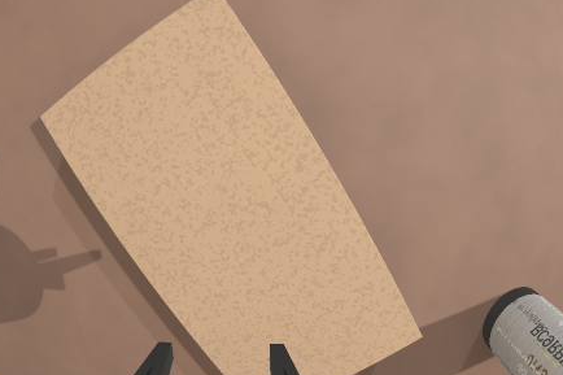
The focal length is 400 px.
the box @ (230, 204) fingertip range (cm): 11.4
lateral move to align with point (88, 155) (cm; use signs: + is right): -8.7
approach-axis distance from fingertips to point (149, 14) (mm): 166
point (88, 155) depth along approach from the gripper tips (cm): 11.7
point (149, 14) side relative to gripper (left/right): left
